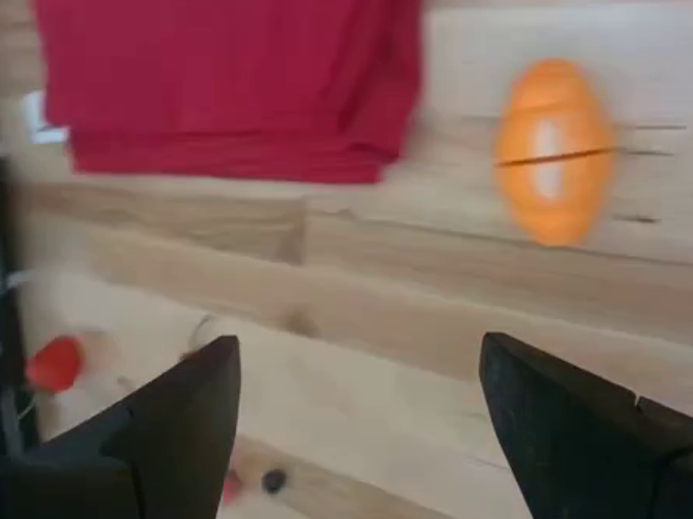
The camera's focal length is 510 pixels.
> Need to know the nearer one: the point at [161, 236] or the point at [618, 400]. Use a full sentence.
Between the point at [161, 236] and the point at [618, 400], the one more in the foreground is the point at [618, 400].
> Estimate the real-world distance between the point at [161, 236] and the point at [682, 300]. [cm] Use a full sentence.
The estimated distance from the point at [682, 300] to the point at [161, 236] is 29 cm.
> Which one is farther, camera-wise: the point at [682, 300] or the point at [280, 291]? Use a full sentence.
Comparing the point at [682, 300] with the point at [280, 291], the object at greater depth is the point at [280, 291].
